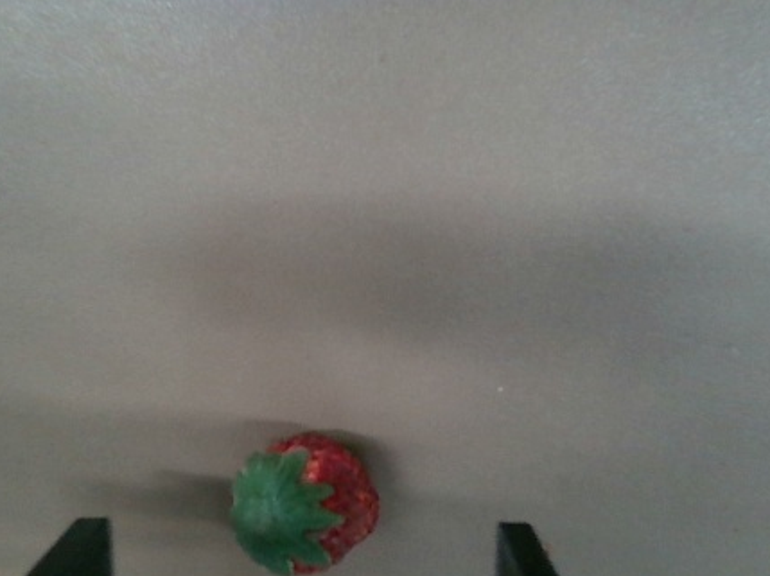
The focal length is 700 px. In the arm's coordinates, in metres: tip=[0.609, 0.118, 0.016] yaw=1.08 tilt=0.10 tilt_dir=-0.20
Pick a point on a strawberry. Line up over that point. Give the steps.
Strawberry: pixel (306, 501)
Where the gripper would land: (310, 540)
Gap right in the picture: about -0.001 m
Gap up in the picture: about 0.012 m
Picture right, in the arm's axes = (cos(yaw), sin(yaw)) = (cos(1.08), sin(1.08)) = (0.471, 0.882)
Picture up, in the arm's axes = (-sin(yaw), cos(yaw)) = (-0.882, 0.471)
Move = gap right * picture right + gap up * picture up = -0.001 * (0.471, 0.882) + 0.012 * (-0.882, 0.471) = (-0.011, 0.005) m
Goal = tip + move = (0.609, 0.118) + (-0.011, 0.005) = (0.598, 0.123) m
Distance to move = sqrt((-0.011)^2 + 0.005^2) = 0.012 m
Lined up before moving (within 0.02 m)? 0.012 < 0.02, so yes
